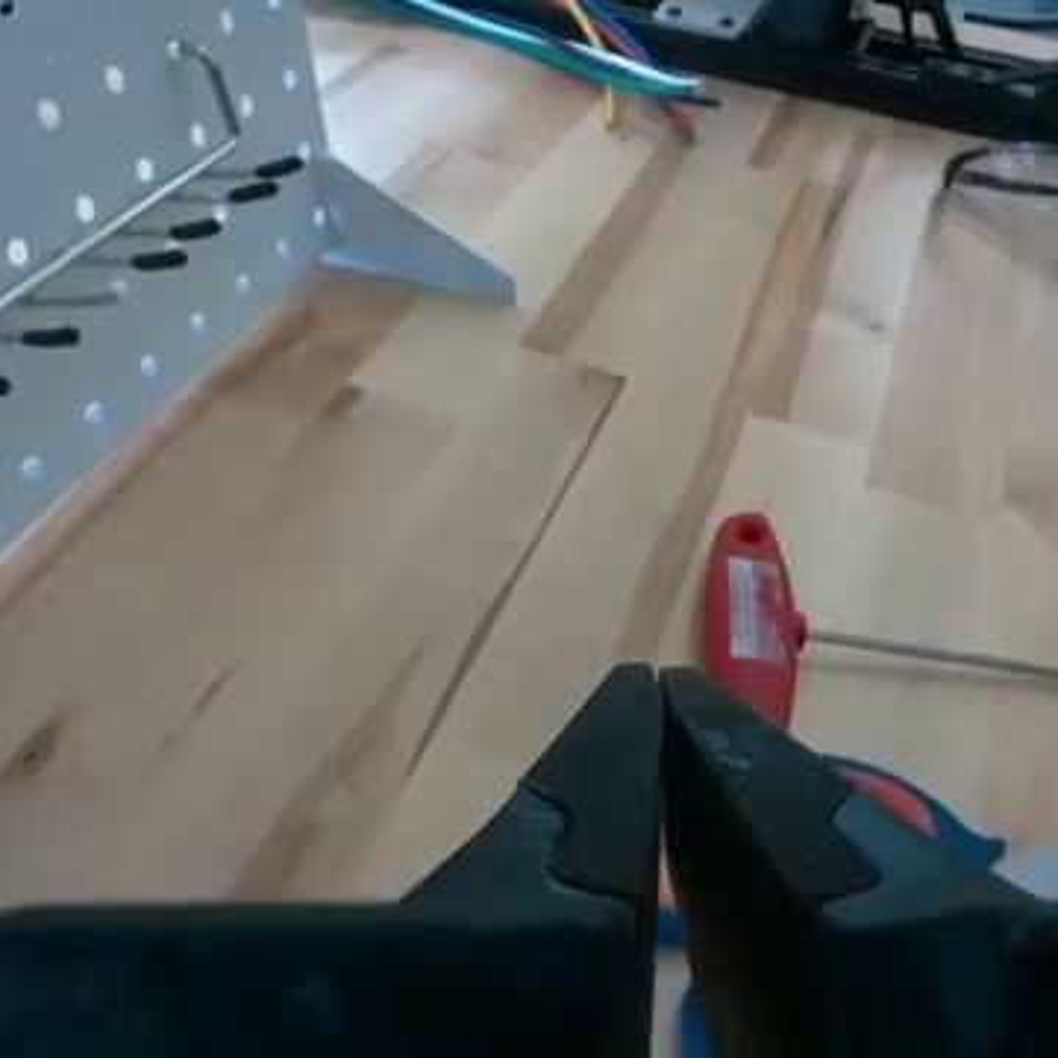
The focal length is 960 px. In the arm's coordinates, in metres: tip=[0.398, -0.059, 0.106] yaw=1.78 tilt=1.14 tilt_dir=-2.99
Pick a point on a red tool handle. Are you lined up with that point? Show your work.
Red tool handle: at (750, 615)
Spot straight below the gripper: (557, 1035)
Offset right in the picture ≈ 0.048 m
Offset up in the picture ≈ 0.096 m
Picture right, in the arm's axes = (cos(yaw), sin(yaw)) = (cos(1.78), sin(1.78)) = (-0.208, 0.978)
Picture up, in the arm's axes = (-sin(yaw), cos(yaw)) = (-0.978, -0.208)
Move = offset right × picture right + offset up × picture up = 0.048 × (-0.208, 0.978) + 0.096 × (-0.978, -0.208) = (-0.104, 0.027) m
Target = tip + move = (0.398, -0.059) + (-0.104, 0.027) = (0.294, -0.032) m
Length of the move = √((-0.104)² + 0.027²) = 0.107 m
Lined up (within 0.02 m)? 0.107 ≥ 0.02, so no
